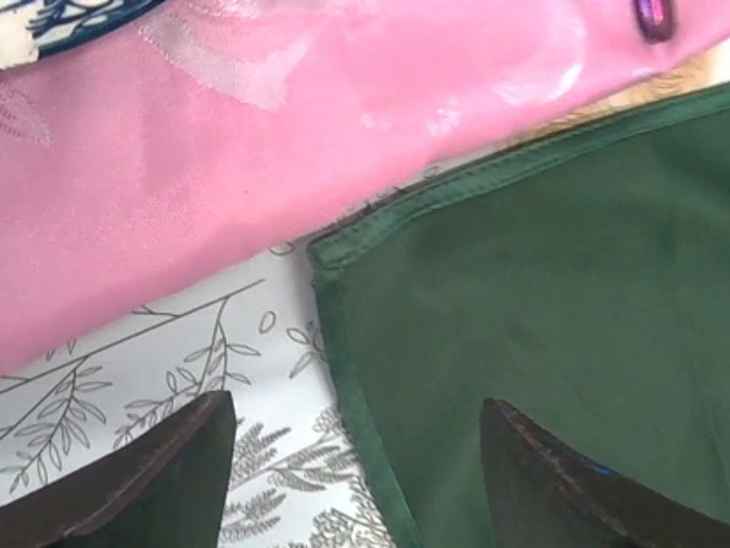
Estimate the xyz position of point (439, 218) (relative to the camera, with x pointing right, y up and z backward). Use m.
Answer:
(0.021, 0.015, -0.196)

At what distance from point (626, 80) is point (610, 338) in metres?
0.079

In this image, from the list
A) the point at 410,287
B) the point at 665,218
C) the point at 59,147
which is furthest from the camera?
the point at 665,218

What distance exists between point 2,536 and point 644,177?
0.196m

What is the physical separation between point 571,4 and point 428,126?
52 mm

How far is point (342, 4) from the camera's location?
16.5 cm

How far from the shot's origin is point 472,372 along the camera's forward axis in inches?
8.30

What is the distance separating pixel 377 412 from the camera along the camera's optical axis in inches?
8.04

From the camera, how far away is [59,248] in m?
0.157

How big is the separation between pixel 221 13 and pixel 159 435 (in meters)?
0.095

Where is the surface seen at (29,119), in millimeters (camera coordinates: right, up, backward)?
(-73, 33, -152)

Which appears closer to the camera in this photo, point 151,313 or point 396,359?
point 151,313

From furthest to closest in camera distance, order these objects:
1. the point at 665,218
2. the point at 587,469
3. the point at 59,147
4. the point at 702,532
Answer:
the point at 665,218
the point at 59,147
the point at 587,469
the point at 702,532

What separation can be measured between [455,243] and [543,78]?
4.9 cm

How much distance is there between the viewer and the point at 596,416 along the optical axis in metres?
0.229

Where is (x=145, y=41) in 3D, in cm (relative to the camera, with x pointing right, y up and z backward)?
(-4.8, 5.1, -15.5)

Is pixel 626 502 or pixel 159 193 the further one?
pixel 159 193

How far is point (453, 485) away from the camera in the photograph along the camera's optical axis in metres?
0.219

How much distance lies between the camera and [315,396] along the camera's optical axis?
0.646ft

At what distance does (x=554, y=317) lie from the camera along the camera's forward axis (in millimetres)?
215

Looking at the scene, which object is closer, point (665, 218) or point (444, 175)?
point (444, 175)

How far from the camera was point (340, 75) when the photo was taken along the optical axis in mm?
167

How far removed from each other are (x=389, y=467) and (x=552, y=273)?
77mm
